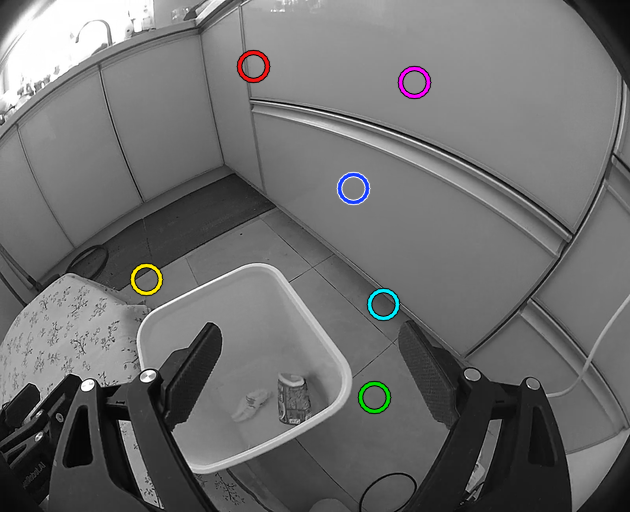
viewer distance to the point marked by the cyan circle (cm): 58.1
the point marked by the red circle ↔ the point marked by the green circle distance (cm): 81.2
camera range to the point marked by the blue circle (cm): 42.5
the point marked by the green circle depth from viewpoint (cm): 43.1
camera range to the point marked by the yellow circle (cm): 66.7
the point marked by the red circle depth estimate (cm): 44.7
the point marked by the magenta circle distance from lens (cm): 21.9
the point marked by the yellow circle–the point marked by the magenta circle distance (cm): 85.1
